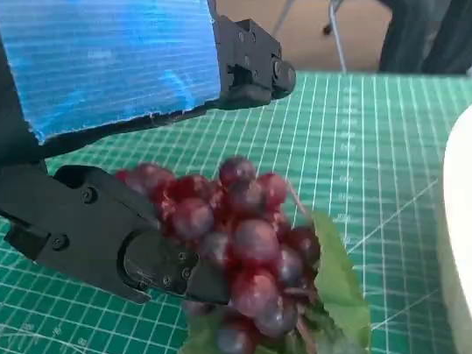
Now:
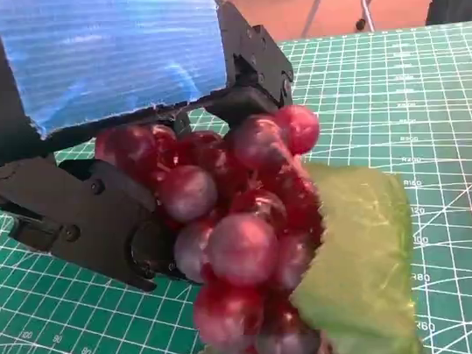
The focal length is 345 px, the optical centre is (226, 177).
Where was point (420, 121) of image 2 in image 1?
[357, 162]
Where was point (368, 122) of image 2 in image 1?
[317, 160]
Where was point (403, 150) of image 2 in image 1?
[340, 187]
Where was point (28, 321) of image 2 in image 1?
[29, 315]
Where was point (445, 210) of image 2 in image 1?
[364, 241]
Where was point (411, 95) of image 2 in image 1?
[352, 139]
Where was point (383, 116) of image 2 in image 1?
[329, 155]
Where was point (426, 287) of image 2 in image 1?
hidden
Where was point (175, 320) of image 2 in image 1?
[155, 318]
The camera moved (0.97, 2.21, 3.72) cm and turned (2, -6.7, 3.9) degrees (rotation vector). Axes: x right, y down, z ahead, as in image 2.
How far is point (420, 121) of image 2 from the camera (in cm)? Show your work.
Same point in image 1: (357, 162)
Lens distortion: small
With the camera's turn undone = (357, 162) rotated by (-2, 6.7, -3.9) degrees = (404, 163)
Disparity in y = 163 − 121 = 42 px
Pixels from centre = 163 − 177 = -14 px
Depth = (focal length × move down − pixels from centre × move ahead) ÷ disparity = (345 × 2.21 − (-14) × 3.72) ÷ 42 = (762.45 − (-52.08)) ÷ 42 = 814.53 ÷ 42 = 19.4 cm
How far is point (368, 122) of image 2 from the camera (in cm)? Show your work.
Same point in image 1: (317, 160)
Lens distortion: small
With the camera's turn undone = (317, 160) rotated by (-2, 6.7, -3.9) degrees = (361, 164)
Disparity in y = 164 − 122 = 42 px
Pixels from centre = 164 − 177 = -13 px
Depth = (focal length × move down − pixels from centre × move ahead) ÷ disparity = (345 × 2.21 − (-13) × 3.72) ÷ 42 = (762.45 − (-48.36)) ÷ 42 = 810.81 ÷ 42 = 19.3 cm
